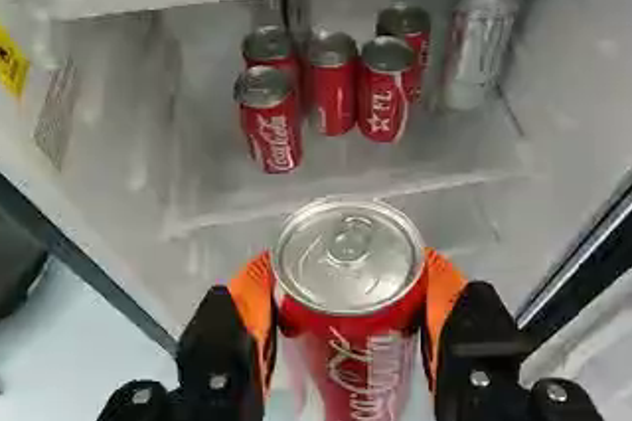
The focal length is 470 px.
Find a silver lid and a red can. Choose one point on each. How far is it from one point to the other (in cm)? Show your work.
Silver lid: at (346, 255), depth ~ 17.0 cm
Red can: at (390, 60), depth ~ 42.7 cm
Offset in the image plane ~ 14.5 cm
Depth offset = 42.7 - 17.0 = 25.7 cm
Total distance = sqrt(offset in the image plane**2 + depth offset**2) = sqrt(14.5**2 + 25.7**2) = 29.5 cm
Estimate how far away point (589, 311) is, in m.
0.437
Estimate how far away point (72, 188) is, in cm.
29.4
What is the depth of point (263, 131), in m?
0.439
